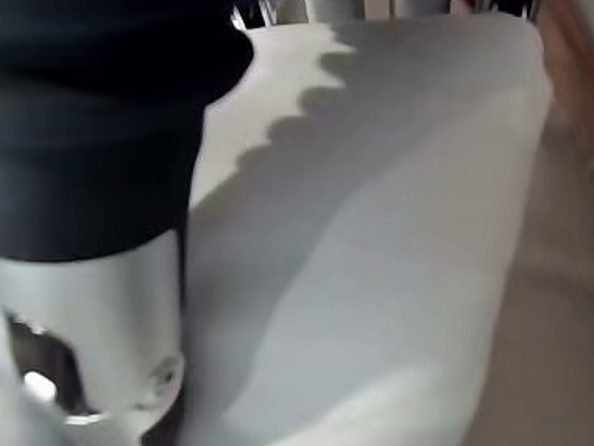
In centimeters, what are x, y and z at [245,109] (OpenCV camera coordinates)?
(-1.2, -2.7, 11.8)

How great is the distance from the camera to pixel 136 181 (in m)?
0.07

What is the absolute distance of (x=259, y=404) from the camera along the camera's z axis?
0.09m

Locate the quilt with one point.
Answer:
[357,254]

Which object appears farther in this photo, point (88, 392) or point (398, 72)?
point (398, 72)

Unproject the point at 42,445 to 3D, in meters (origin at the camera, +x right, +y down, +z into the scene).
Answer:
(-0.044, 0.039, 0.093)

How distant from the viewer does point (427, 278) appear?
0.09 meters

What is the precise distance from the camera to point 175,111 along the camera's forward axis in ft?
0.21

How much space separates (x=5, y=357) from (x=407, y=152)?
0.294ft

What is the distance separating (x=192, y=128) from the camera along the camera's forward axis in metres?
0.07

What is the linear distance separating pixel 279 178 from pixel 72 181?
4.9 cm

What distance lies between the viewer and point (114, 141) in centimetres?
6.2

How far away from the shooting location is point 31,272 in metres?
0.07

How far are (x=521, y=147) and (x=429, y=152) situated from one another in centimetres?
2.3

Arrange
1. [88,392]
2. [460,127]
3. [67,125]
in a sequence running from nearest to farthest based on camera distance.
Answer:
[67,125]
[88,392]
[460,127]

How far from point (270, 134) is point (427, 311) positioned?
0.05 metres

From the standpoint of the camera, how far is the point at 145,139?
2.58 inches

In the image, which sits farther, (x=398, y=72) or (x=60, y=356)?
(x=398, y=72)
